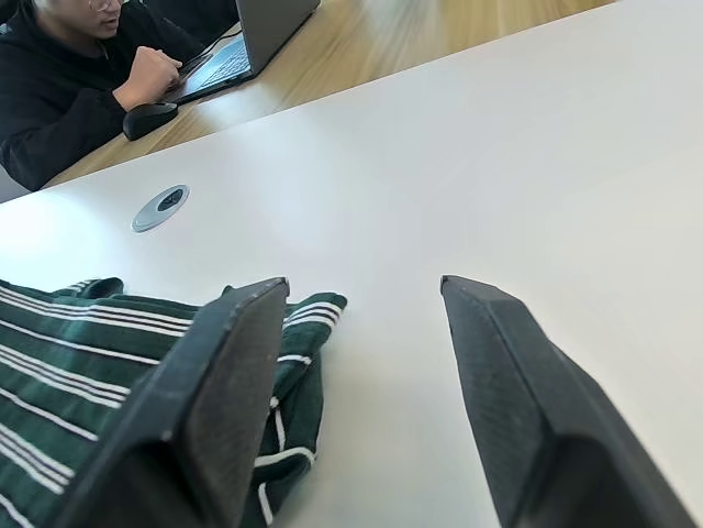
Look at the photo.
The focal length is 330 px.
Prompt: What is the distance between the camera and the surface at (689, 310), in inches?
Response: 4.2 in

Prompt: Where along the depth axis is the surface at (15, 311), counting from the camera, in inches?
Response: 10.5 in

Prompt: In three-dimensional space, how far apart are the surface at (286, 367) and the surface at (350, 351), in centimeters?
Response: 2.7 cm

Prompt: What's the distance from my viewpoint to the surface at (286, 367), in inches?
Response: 5.4 in

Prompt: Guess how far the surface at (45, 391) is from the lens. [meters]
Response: 0.191 m

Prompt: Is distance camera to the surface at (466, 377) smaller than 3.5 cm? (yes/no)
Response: No

